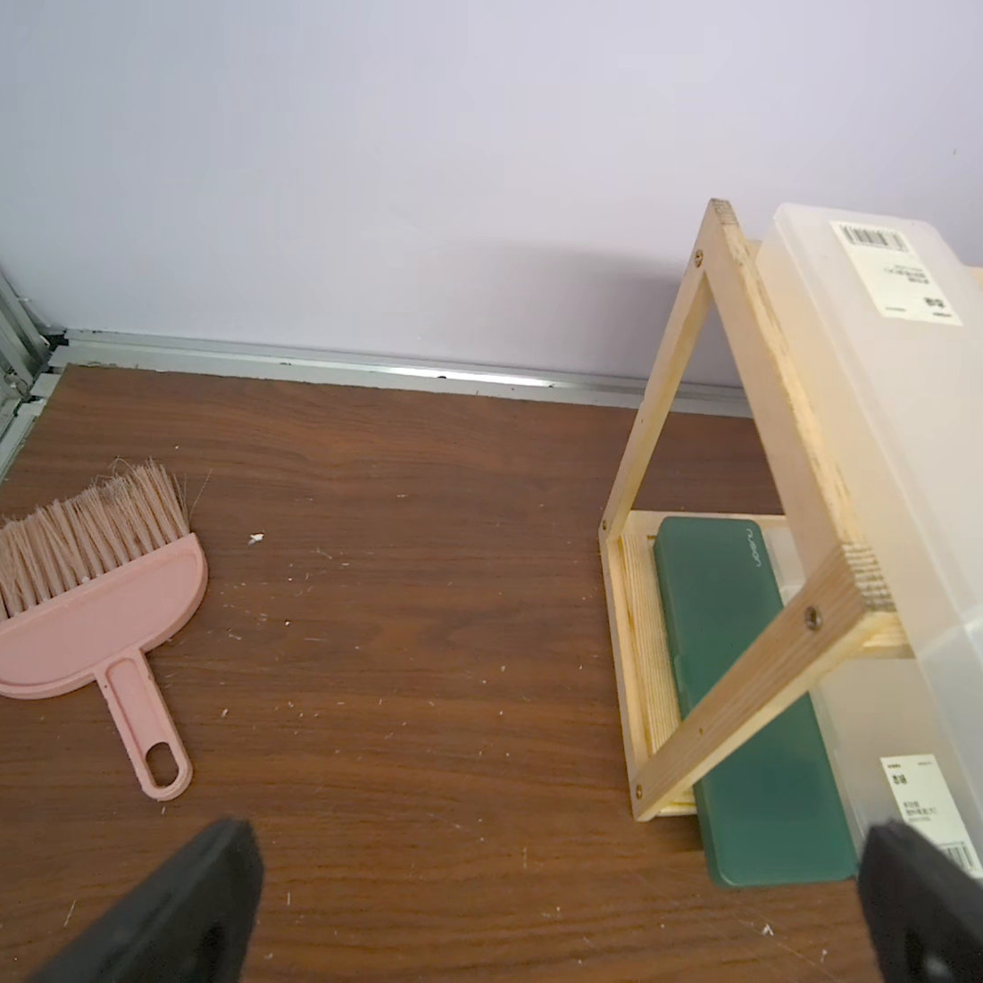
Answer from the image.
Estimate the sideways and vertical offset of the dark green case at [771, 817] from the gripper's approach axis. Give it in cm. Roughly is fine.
Move 10 cm to the right and 19 cm down.
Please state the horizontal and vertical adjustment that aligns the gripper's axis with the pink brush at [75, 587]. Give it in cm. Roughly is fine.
To center the pink brush at [75, 587] on the tool axis, the gripper moves 28 cm to the left and 12 cm down.
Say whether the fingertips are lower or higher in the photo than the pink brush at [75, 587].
In the photo, the fingertips appear lower than the pink brush at [75, 587].
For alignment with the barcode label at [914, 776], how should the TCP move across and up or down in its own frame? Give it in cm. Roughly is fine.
The in-plane displacement from the gripper axis to the barcode label at [914, 776] amounts to 19 cm to the right and 19 cm down.
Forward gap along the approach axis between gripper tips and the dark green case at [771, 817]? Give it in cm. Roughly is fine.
Estimated 13 cm.
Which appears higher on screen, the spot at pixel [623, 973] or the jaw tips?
In the image, the jaw tips appear higher than the spot at pixel [623, 973].
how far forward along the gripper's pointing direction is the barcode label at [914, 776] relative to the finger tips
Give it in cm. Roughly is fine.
Around 16 cm to go.
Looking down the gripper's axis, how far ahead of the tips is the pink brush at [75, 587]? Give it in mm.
222 mm more.
